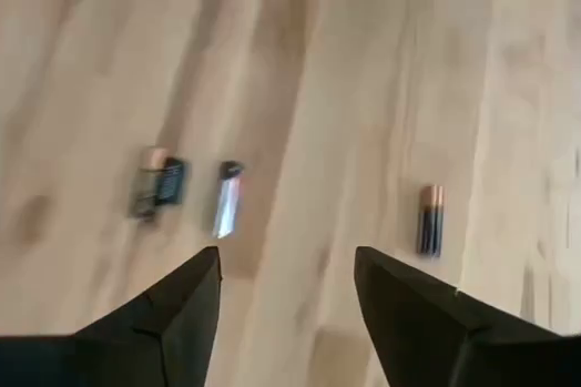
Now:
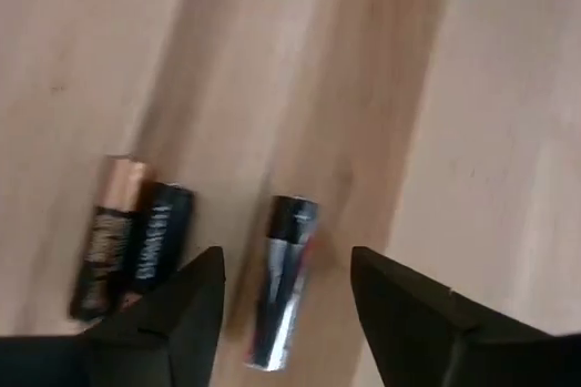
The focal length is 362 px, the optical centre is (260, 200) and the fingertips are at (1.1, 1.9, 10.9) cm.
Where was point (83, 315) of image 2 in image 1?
[140, 215]
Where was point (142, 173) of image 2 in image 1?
[165, 152]
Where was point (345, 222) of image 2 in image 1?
[256, 176]
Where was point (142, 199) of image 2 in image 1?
[165, 163]
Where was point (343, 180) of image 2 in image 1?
[256, 155]
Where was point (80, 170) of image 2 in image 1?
[133, 153]
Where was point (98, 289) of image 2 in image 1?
[145, 204]
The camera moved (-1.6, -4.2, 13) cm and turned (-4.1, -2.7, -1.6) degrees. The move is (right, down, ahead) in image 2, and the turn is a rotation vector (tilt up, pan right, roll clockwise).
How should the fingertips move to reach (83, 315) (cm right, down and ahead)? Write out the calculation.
Same point in image 1: (140, 215)
Lens distortion: small
Without the rotation = (140, 215) rotated by (4.1, 2.7, 1.6) degrees = (159, 186)
Parallax in y = 186 - 315 = -129 px
Pixels from centre = 186 - 200 = -14 px
Depth = (focal length * move down - pixels from centre * move ahead) / parallax = (362 * (-4.2) - (-14) * 13) / (-129) = (-1520.4 - (-182)) / (-129) = -1338.4 / (-129) = 10.4 cm
Right of the camera = (x - centre x) * depth / focal length = (83 - 260) * 10.4 / 362 = -5.1 cm
Down from the camera = (y - centre y) * depth / focal length = (315 - 200) * 10.4 / 362 = 3.3 cm
From the fingertips = (right, down, depth) - fingertips = (-5.1, 3.3, 10.4) - (1.1, 1.9, 10.9) = (-6.2, 1.4, -0.5) cm
Between the fingers? no
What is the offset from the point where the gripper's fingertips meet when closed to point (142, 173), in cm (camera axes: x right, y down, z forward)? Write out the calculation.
Same point in image 1: (165, 152)
Lens distortion: small
Without the rotation = (165, 152) rotated by (4.1, 2.7, 1.6) degrees = (184, 124)
Parallax in y = 124 - 173 = -49 px
Pixels from centre = 124 - 200 = -76 px
Depth = (focal length * move down - pixels from centre * move ahead) / parallax = (362 * (-4.2) - (-76) * 13) / (-49) = (-1520.4 - (-988)) / (-49) = -532.4 / (-49) = 10.9 cm
Right of the camera = (x - centre x) * depth / focal length = (142 - 260) * 10.9 / 362 = -3.6 cm
Down from the camera = (y - centre y) * depth / focal length = (173 - 200) * 10.9 / 362 = -0.8 cm
From the fingertips = (right, down, depth) - fingertips = (-3.6, -0.8, 10.9) - (1.1, 1.9, 10.9) = (-4.7, -2.7, 0.0) cm
Between the fingers? no
